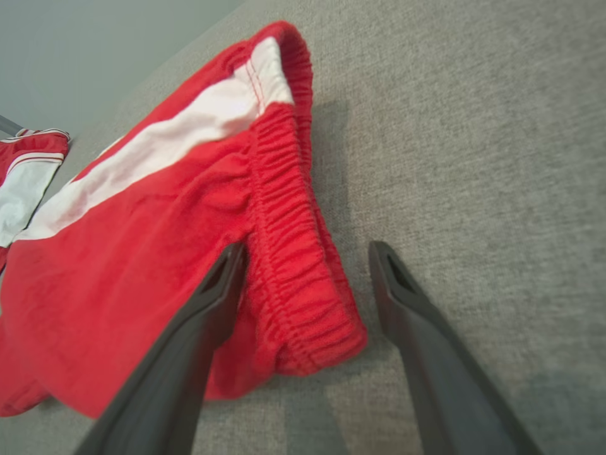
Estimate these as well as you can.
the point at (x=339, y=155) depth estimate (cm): 11.6
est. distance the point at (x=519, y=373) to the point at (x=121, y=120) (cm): 34.2
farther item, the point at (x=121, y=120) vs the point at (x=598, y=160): point at (x=121, y=120)
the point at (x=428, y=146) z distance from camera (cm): 9.8
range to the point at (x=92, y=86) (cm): 62.6
